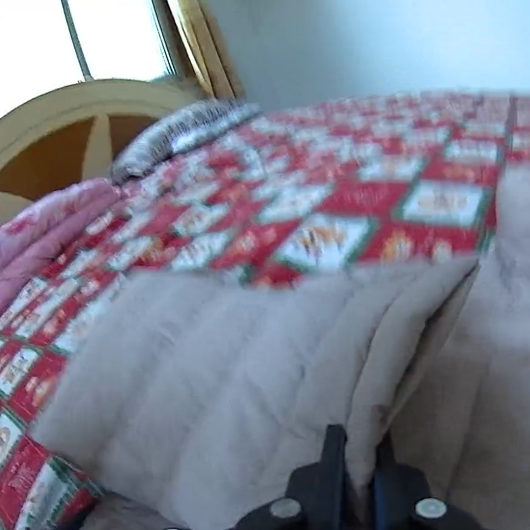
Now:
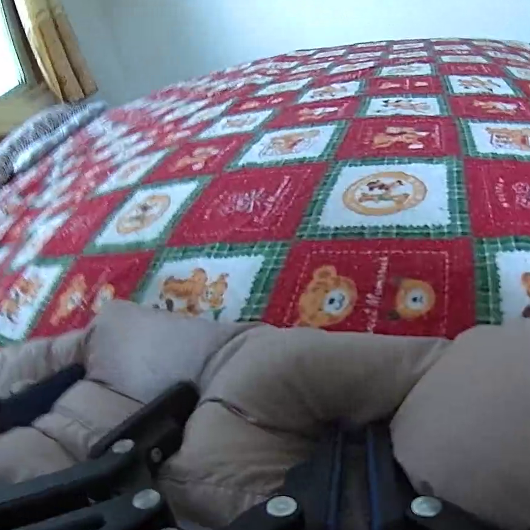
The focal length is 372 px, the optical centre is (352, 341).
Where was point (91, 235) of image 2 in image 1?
[386, 209]
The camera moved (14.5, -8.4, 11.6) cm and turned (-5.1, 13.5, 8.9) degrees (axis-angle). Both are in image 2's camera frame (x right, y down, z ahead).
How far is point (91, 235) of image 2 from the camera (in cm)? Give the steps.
In image 1: (386, 209)
Lens distortion: too large to triangulate
Depth by eye ≈ 24.8 cm
